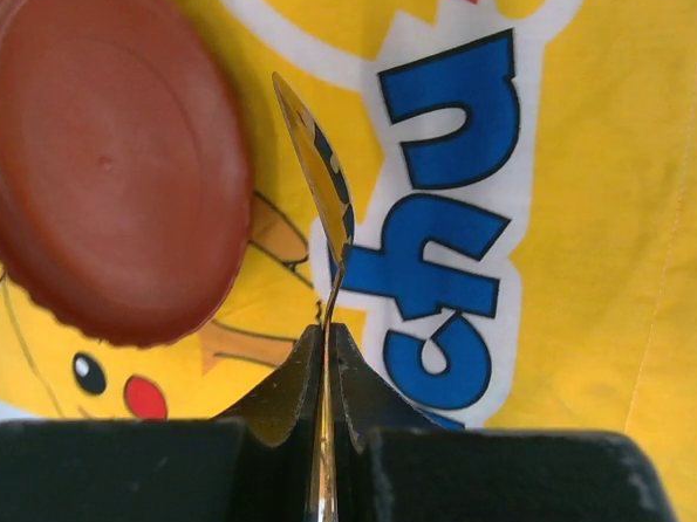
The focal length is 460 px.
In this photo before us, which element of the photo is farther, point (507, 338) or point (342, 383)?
point (507, 338)

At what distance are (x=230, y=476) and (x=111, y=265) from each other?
23.1cm

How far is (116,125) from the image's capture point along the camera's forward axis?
0.20 metres

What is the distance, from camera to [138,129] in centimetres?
19.8

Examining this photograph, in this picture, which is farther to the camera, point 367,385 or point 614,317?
point 614,317

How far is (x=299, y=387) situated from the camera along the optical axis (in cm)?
9.3

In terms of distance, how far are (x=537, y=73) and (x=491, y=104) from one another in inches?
0.60

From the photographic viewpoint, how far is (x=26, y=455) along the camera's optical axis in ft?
0.10

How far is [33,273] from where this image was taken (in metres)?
0.24

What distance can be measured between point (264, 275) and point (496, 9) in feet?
0.43

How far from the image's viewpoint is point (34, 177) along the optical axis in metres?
0.23

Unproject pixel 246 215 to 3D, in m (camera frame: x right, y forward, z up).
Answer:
(-0.041, 0.184, 0.018)

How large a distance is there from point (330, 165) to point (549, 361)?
0.358 ft

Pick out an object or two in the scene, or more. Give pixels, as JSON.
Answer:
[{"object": "gold spoon", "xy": [315, 180]}]

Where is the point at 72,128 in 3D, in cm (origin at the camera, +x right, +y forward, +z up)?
(-13.0, 21.2, 6.2)

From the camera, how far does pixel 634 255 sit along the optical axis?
0.478ft

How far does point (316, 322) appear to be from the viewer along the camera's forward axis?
20.2cm

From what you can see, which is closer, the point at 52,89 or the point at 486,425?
the point at 486,425
